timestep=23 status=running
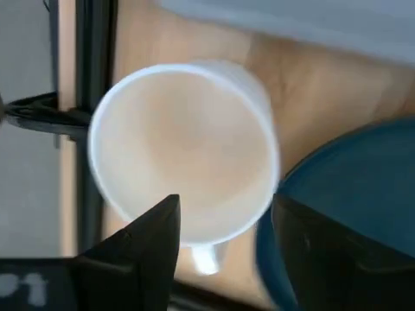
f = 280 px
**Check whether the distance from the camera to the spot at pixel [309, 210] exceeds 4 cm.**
Yes

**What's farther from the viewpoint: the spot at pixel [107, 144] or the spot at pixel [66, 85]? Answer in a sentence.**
My answer is the spot at pixel [66, 85].

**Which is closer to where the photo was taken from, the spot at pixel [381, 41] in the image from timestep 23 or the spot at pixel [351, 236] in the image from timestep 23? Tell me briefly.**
the spot at pixel [351, 236] in the image from timestep 23

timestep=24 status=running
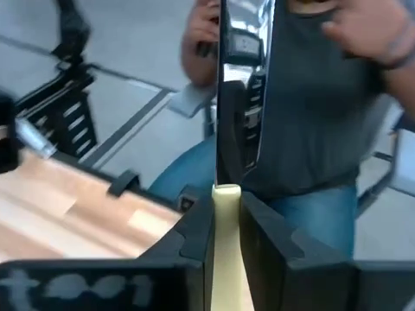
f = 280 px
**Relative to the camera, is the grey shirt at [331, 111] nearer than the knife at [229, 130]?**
No

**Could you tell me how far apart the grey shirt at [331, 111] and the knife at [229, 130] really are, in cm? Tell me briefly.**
Around 54.5 cm.

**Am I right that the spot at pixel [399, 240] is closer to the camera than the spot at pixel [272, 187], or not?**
No

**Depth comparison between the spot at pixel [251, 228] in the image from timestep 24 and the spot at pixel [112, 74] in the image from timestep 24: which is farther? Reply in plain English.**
The spot at pixel [112, 74] in the image from timestep 24, I'd say.

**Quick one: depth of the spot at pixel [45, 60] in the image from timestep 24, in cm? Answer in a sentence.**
That's 243.7 cm.

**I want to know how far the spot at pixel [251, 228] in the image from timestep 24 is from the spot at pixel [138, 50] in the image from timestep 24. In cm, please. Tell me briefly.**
Best guess: 312.8 cm.

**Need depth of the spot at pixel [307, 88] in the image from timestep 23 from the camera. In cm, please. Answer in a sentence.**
The spot at pixel [307, 88] in the image from timestep 23 sits about 18.4 cm away.

